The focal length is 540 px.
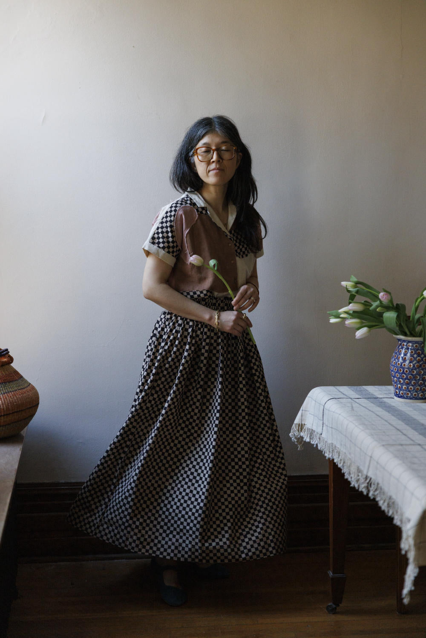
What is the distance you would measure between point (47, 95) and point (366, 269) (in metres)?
1.40

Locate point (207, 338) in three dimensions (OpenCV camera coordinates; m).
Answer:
(-0.02, 0.06, 1.77)

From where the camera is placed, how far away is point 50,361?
2068 mm

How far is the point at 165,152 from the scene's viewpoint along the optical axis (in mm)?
2051

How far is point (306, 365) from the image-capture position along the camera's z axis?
7.17 feet

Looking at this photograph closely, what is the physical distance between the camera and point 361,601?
1.78 meters

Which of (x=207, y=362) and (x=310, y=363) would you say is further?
(x=310, y=363)

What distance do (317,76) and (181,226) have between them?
2.91 ft

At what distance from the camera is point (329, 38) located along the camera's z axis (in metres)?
2.09

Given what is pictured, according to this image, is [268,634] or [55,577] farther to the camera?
[55,577]

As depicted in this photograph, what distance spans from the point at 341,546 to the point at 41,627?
0.94m

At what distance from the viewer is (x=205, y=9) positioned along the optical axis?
2.04 m

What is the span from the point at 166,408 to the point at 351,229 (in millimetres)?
1056

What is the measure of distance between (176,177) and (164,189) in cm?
21

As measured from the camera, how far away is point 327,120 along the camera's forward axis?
2.11m

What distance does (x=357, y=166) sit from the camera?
214 centimetres

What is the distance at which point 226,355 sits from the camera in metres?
1.78

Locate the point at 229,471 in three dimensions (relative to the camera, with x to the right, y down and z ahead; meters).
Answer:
(0.05, 0.49, 1.72)

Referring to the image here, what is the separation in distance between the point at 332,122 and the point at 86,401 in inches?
57.4

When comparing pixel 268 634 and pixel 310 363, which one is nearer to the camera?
pixel 268 634

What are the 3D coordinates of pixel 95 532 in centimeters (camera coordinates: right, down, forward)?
(-38, 70, 175)
